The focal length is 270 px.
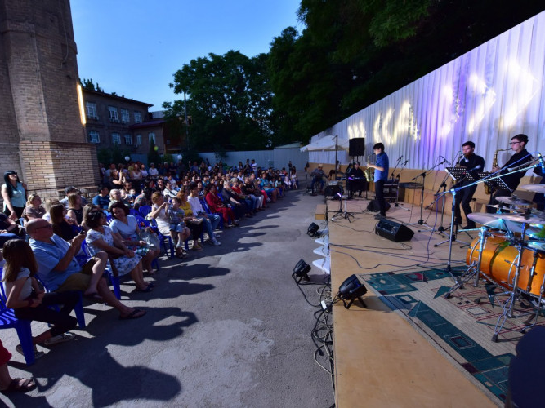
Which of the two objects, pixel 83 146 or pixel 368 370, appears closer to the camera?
pixel 368 370

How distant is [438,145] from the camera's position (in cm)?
742

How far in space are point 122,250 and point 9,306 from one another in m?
1.52

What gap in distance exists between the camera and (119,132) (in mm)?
29791

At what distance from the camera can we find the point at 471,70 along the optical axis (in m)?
6.28

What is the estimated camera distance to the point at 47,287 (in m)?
3.17

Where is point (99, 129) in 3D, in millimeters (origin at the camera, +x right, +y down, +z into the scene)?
(-17571, -7586, 27487)

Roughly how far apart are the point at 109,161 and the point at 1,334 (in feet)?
58.4

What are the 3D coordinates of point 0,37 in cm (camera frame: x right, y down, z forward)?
(-810, -497, 805)

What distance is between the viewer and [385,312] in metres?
2.73

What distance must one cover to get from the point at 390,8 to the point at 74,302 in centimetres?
990

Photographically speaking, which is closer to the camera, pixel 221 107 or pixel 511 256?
pixel 511 256

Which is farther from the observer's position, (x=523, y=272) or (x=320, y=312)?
(x=320, y=312)

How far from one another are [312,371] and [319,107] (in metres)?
19.8

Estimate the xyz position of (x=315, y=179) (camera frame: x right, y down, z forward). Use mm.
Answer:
(2290, -1335, 14551)

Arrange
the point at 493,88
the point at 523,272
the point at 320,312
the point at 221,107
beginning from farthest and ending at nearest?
1. the point at 221,107
2. the point at 493,88
3. the point at 320,312
4. the point at 523,272

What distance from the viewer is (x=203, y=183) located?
35.8ft

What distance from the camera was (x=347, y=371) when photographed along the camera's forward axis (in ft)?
6.50

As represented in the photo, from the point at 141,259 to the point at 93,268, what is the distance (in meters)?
1.28

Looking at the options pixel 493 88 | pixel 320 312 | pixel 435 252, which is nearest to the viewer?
pixel 320 312

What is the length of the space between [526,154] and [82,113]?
11522mm

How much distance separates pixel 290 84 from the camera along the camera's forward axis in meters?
21.2

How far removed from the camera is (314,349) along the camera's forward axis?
2794 millimetres
